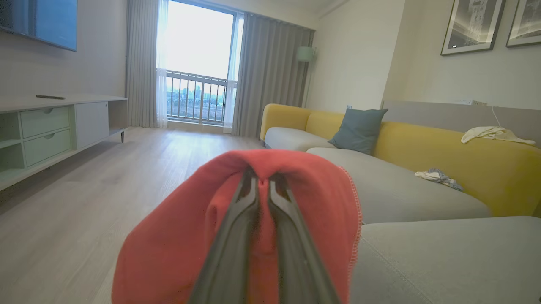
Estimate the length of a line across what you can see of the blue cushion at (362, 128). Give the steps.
Actual size ~ 36.2 cm
Edge pixels: (342, 121), (378, 134)
Size in pixels = sqrt((378 - 342)**2 + (134 - 121)**2) = 38 px
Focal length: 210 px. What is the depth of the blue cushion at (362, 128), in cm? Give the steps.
Depth = focal length * actual size / size in pixels = 210 * 36.2 / 38 = 200.1 cm
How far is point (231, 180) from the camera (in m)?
0.104
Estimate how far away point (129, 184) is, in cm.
136.8
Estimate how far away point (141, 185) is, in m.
1.371
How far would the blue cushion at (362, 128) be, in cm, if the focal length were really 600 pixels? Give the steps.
Depth = focal length * actual size / size in pixels = 600 * 36.2 / 38 = 571.6 cm
